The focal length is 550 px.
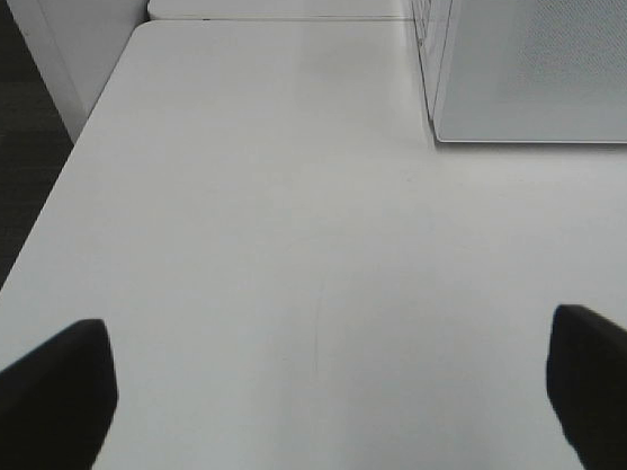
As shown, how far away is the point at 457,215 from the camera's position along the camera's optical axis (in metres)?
0.475

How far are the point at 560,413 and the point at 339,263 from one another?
0.333 m

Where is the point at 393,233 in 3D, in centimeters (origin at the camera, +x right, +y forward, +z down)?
(6.7, 46.5, -0.1)

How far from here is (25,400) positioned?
0.091 metres

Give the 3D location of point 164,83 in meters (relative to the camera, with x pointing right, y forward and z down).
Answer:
(-0.164, 0.612, -0.167)

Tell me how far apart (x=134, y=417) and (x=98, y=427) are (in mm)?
284

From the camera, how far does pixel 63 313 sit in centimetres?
43.2

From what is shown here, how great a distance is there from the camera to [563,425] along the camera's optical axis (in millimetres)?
117

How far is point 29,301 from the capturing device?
44.0 cm

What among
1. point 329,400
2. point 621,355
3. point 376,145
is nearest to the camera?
point 621,355

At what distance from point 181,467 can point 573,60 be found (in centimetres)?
41.4

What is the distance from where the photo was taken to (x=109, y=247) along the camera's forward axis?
1.542ft

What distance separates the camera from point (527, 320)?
1.342 ft

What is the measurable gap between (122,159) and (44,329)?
18.2 centimetres

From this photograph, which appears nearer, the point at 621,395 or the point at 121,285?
the point at 621,395

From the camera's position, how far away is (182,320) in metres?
0.422

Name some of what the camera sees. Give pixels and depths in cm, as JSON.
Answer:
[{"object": "microwave", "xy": [553, 59], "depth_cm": 43.8}]

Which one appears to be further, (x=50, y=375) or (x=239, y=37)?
(x=239, y=37)
